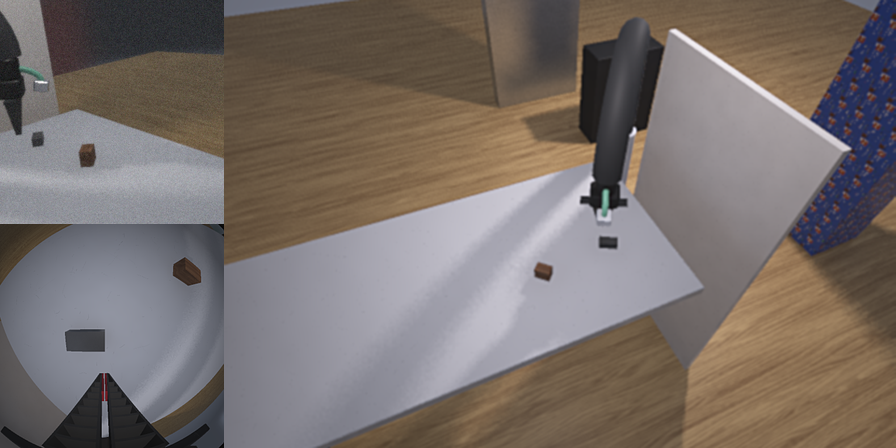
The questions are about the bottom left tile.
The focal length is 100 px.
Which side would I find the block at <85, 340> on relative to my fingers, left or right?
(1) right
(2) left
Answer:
(2)
